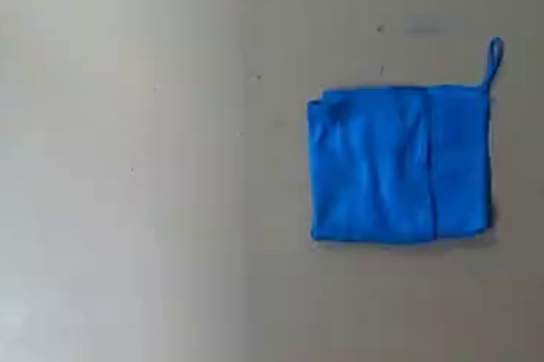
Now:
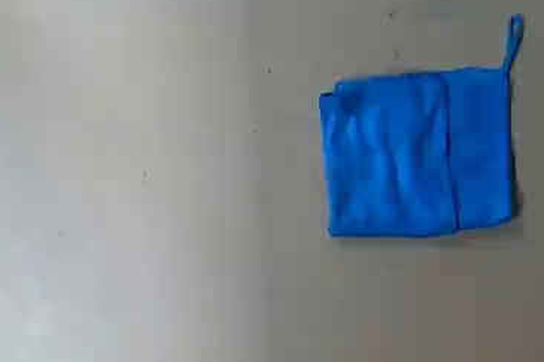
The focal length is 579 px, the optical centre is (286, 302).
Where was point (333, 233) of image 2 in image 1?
[315, 236]
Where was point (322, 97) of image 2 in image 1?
[310, 105]
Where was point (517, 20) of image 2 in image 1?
[497, 42]
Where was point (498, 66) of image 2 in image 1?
[478, 84]
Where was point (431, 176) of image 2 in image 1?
[412, 186]
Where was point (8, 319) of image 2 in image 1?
out of view
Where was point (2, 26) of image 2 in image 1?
out of view
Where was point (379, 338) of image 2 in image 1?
[356, 341]
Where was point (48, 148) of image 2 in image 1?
[34, 140]
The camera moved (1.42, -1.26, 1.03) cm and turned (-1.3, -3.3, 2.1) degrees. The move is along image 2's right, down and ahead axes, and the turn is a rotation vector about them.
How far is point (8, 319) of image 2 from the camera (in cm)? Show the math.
Match in image 1: out of view, so can't triangulate
Depth by eye ≈ 61.5 cm
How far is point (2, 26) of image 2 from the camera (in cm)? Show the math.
Match in image 1: out of view, so can't triangulate
Depth by eye ≈ 55.9 cm
